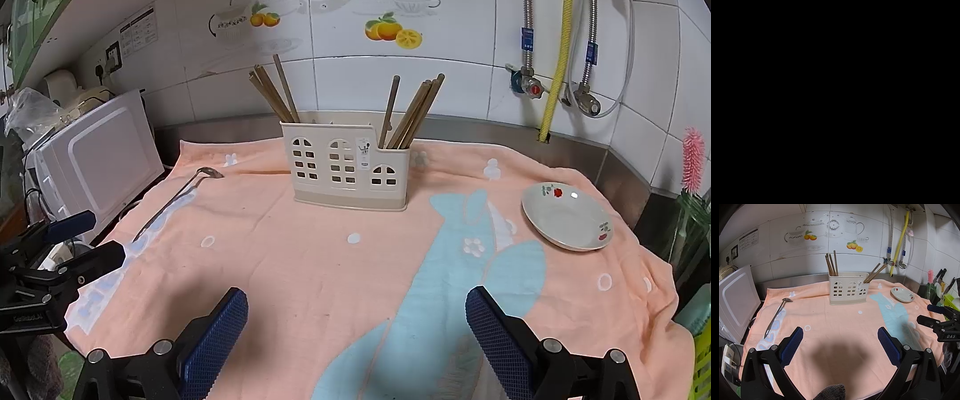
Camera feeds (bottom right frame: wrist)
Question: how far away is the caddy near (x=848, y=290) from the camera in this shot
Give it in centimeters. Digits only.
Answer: 41.5

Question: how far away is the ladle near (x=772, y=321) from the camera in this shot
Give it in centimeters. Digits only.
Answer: 30.4

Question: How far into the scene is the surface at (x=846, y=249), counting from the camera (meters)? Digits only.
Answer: 0.453

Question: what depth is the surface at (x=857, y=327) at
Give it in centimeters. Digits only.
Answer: 33.5

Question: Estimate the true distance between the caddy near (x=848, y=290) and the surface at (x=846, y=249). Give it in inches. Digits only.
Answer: 9.3

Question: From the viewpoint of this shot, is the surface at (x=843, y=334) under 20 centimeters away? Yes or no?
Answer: No

